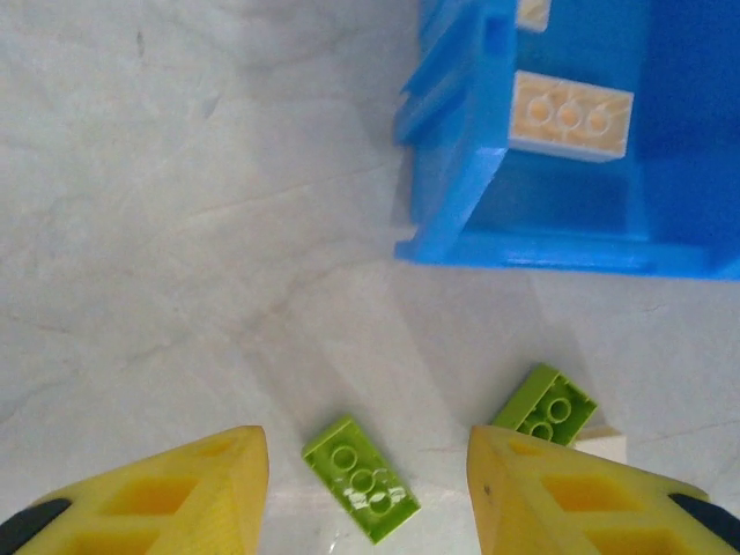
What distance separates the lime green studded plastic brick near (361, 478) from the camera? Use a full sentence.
The z-distance from the camera to the lime green studded plastic brick near (361, 478) is 0.23 m.

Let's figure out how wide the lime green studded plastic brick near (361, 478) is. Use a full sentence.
Edge to edge, the lime green studded plastic brick near (361, 478) spans 0.03 m.

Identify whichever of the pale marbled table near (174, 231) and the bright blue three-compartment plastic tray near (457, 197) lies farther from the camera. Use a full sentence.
Between the pale marbled table near (174, 231) and the bright blue three-compartment plastic tray near (457, 197), the one lying at greater depth is the pale marbled table.

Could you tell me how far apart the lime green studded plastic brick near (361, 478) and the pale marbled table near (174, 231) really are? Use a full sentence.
The Euclidean distance from the lime green studded plastic brick near (361, 478) to the pale marbled table near (174, 231) measures 0.16 m.

